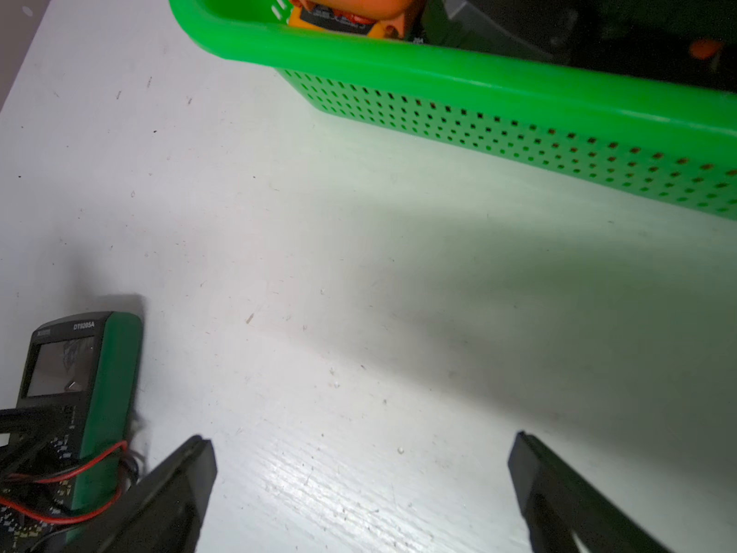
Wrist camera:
**Question:** Compare point <536, 104> with point <291, 166>: which one is closer to the camera?
A. point <536, 104>
B. point <291, 166>
**Answer:** A.

**Question:** So how far away from us is point <433, 473> in this picture?
A. 32.1 cm
B. 16.8 cm
**Answer:** B.

**Question:** What's the 3D distance point <433, 473> to point <230, 501>?
A. 12.9 cm
B. 7.0 cm
**Answer:** A.

